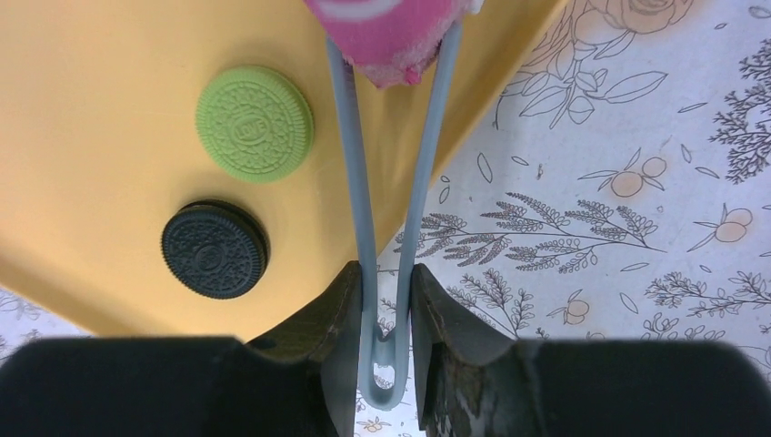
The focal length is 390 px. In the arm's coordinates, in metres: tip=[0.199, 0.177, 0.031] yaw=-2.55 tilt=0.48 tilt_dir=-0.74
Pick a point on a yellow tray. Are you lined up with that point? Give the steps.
Yellow tray: at (111, 63)
Where the gripper would land: (394, 242)
Error right in the picture ≈ -0.111 m
Error up in the picture ≈ 0.075 m
Picture right, in the arm's axes = (cos(yaw), sin(yaw)) = (cos(-2.55), sin(-2.55)) = (-0.830, -0.558)
Picture up, in the arm's axes = (-sin(yaw), cos(yaw)) = (0.558, -0.830)
Move = error right * picture right + error up * picture up = -0.111 * (-0.830, -0.558) + 0.075 * (0.558, -0.830) = (0.134, 0.000) m
Target = tip + move = (0.199, 0.177) + (0.134, 0.000) = (0.333, 0.177) m
Length of the move = sqrt(0.134^2 + 0.000^2) = 0.134 m
Lined up (within 0.02 m)? 0.134 >= 0.02, so no
